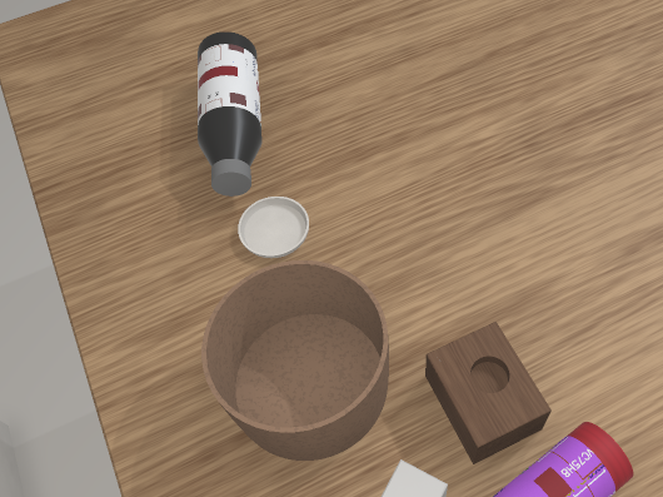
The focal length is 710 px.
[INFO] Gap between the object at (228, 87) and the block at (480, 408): 0.198 metres
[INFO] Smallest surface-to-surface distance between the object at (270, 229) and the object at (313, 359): 0.047 metres
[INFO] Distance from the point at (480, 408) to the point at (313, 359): 0.125 metres
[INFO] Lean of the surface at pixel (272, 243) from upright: 90°
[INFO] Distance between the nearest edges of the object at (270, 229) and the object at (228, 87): 0.010 metres
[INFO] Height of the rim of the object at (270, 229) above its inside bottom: 0.006 metres
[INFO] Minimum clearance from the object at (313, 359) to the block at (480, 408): 0.024 metres
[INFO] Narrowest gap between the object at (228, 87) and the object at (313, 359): 0.106 metres
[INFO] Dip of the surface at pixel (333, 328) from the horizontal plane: 0°
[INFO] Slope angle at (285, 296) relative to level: 88°
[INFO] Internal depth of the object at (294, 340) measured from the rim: 0.068 metres
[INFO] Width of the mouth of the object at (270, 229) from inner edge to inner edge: 0.051 metres
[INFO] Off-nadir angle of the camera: 32°
